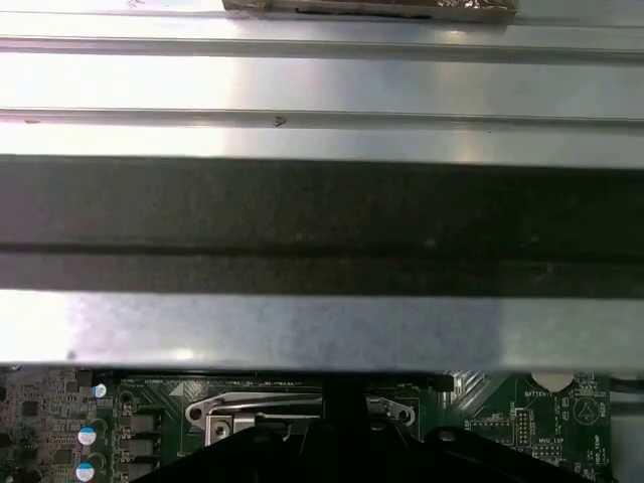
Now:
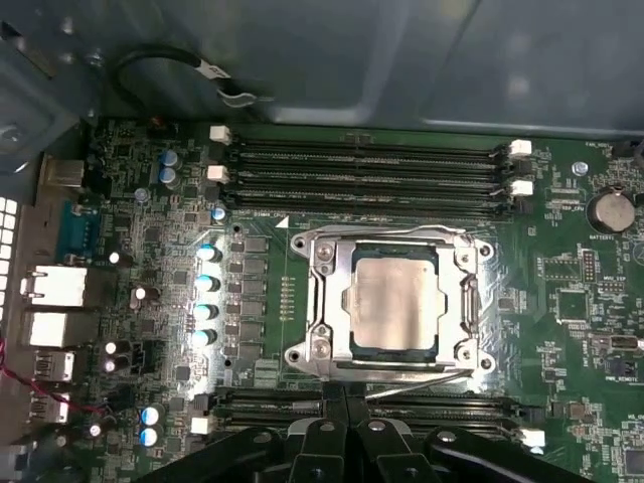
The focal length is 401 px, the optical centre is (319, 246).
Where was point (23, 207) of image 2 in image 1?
out of view
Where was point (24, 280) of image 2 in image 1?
out of view
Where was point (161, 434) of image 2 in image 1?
out of view
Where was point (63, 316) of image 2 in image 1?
out of view
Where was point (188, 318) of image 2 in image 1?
out of view
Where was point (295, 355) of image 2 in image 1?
out of view
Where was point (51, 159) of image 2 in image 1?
out of view
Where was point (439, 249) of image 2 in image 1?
hidden
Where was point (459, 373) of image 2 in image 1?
out of view
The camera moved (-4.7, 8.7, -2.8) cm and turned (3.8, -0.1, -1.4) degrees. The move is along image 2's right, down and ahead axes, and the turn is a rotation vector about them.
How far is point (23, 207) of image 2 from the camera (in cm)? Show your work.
Same point in image 1: out of view, so can't triangulate
Depth: about 16.6 cm
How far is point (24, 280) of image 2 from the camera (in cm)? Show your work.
Same point in image 1: out of view, so can't triangulate
Depth: about 16.7 cm
